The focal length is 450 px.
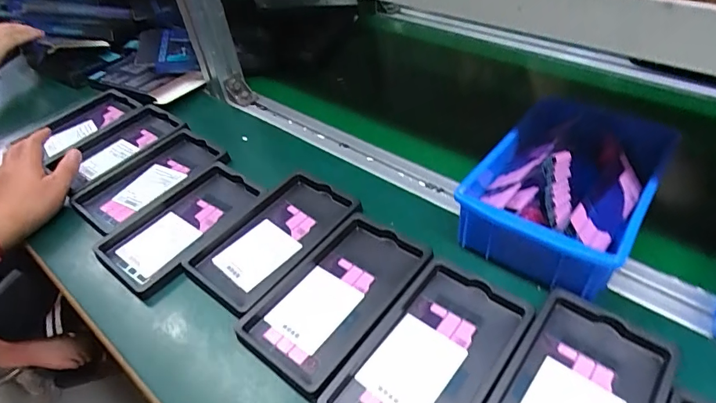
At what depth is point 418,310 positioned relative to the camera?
0.36 metres

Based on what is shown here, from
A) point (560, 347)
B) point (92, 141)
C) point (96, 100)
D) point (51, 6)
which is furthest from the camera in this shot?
point (51, 6)

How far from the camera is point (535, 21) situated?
3.293 feet

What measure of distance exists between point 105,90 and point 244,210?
1.169 feet

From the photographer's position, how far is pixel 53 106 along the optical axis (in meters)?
0.71

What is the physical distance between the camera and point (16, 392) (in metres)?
1.08

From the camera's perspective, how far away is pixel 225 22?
588mm

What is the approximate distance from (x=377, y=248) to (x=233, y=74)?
335mm

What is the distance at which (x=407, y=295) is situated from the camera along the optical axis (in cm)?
37.0

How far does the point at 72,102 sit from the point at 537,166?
0.68 meters

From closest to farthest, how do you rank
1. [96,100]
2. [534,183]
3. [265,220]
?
[534,183], [265,220], [96,100]

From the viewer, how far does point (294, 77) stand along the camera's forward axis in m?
0.75

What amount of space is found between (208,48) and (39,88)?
33.0 cm

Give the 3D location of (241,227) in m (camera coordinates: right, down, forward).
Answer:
(-0.115, 0.025, 0.444)

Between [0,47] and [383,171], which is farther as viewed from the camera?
[0,47]

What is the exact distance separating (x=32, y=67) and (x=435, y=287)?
0.73 meters

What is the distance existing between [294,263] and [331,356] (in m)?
0.10

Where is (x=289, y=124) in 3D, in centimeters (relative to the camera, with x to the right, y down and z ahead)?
(-9.0, -10.1, 59.3)

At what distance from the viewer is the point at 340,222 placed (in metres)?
0.43

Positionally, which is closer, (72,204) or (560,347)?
(560,347)

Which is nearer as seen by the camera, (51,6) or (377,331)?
(377,331)

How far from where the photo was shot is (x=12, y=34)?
676 millimetres

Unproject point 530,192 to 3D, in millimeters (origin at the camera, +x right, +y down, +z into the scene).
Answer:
(147, -7, 387)
